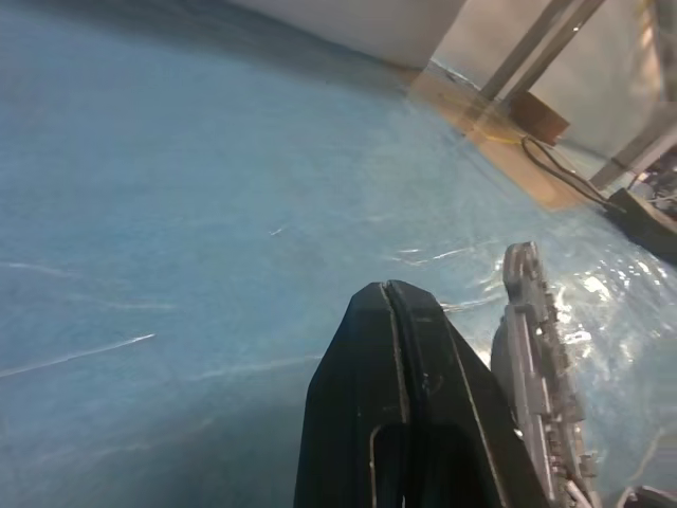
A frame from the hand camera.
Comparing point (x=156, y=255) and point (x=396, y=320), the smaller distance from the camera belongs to point (x=396, y=320).
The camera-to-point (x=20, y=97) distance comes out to 17 centimetres.
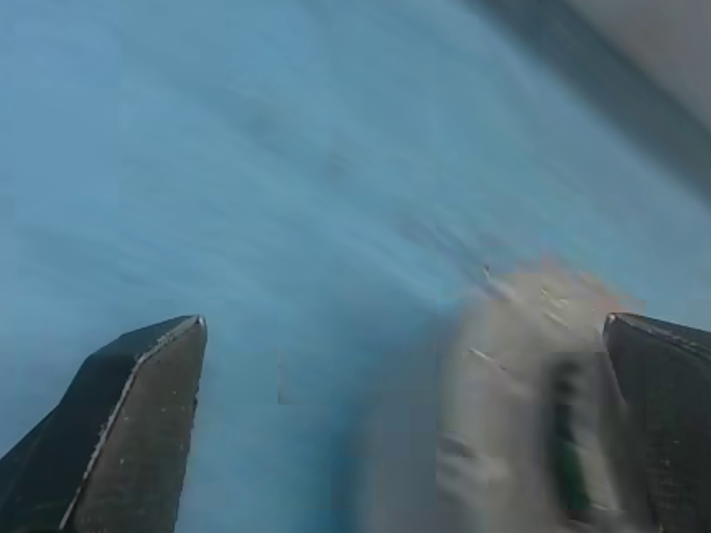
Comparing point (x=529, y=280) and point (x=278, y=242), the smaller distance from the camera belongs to point (x=529, y=280).
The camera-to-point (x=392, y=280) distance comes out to 16 centimetres.
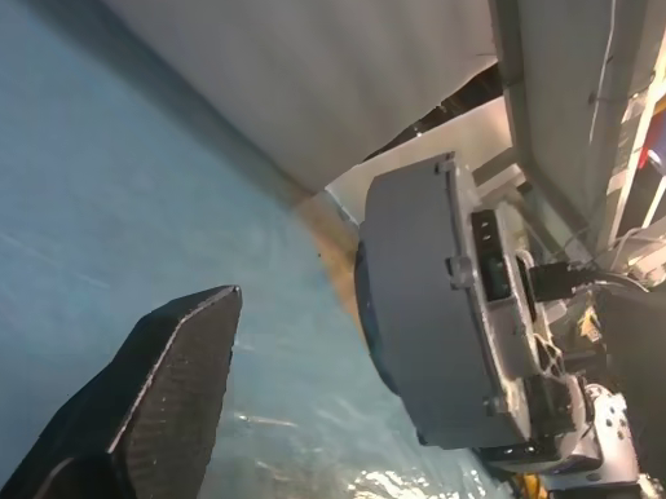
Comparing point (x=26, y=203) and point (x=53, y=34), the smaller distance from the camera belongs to point (x=26, y=203).
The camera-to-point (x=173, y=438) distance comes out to 7 centimetres.
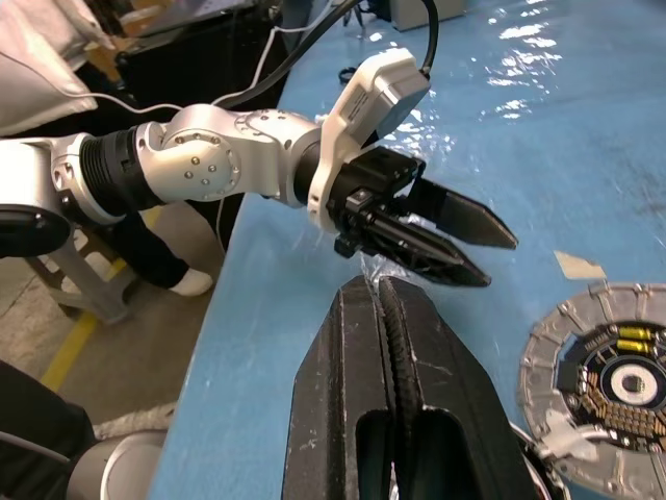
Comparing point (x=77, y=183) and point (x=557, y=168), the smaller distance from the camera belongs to point (x=77, y=183).
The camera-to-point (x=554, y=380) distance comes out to 19 centimetres.
